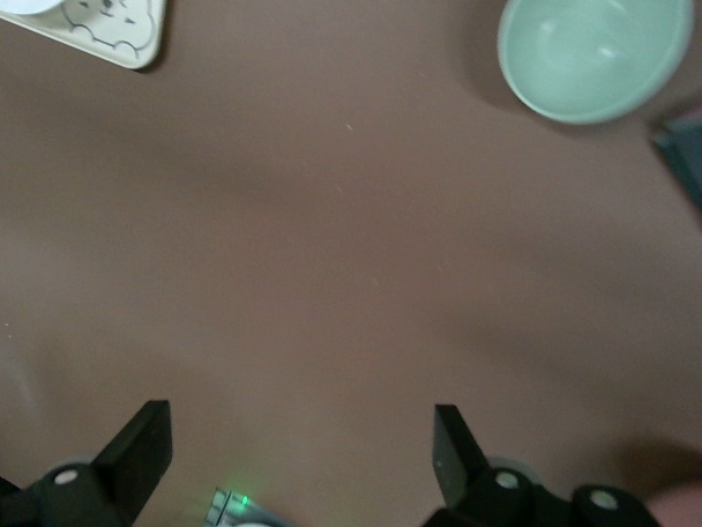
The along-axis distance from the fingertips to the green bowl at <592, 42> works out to 22.0 centimeters.
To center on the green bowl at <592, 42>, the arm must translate right.
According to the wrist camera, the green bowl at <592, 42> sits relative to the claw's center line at 20.6 centimeters up.
